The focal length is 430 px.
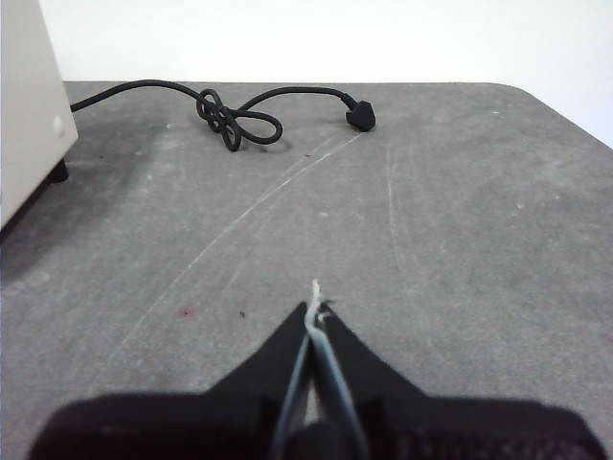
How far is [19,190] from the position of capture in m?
0.327

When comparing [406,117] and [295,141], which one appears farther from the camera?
[406,117]

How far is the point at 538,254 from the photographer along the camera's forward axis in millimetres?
344

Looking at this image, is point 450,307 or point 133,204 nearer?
point 450,307

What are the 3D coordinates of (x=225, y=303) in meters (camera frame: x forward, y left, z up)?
(0.291, 0.060, -0.050)

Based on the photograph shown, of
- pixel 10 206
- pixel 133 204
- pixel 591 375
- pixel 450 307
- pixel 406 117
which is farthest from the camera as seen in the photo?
pixel 406 117

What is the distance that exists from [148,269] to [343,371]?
26.3 centimetres

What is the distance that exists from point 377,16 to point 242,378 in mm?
699

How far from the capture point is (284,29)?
2.225 feet

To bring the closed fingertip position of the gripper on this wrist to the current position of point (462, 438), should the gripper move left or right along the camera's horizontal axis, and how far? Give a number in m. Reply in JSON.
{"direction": "right", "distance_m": 0.018}

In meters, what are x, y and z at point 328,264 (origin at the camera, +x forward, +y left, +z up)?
(0.329, -0.011, -0.027)

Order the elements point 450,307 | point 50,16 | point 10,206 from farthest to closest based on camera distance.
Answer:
point 50,16
point 10,206
point 450,307

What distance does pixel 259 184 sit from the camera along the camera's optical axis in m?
0.429

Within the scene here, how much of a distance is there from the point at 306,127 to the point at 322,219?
219 mm

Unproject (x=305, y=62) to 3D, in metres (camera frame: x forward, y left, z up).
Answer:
(0.708, 0.015, 0.272)

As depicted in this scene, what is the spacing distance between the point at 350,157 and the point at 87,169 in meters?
0.276

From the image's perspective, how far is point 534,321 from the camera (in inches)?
11.22

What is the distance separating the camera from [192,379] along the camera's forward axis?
0.794 ft

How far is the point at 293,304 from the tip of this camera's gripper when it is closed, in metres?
0.161

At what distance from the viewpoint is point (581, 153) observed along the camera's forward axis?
1.670ft

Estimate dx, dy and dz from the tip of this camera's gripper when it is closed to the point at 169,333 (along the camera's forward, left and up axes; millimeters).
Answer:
(134, 90, -39)

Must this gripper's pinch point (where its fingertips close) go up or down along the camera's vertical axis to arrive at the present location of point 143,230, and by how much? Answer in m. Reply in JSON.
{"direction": "up", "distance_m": 0.024}

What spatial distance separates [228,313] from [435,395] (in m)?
0.135

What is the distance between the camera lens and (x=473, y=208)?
401mm

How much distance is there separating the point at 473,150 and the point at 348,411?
48.5 cm

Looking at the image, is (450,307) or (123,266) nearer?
(450,307)

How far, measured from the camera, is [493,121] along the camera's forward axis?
0.591 m
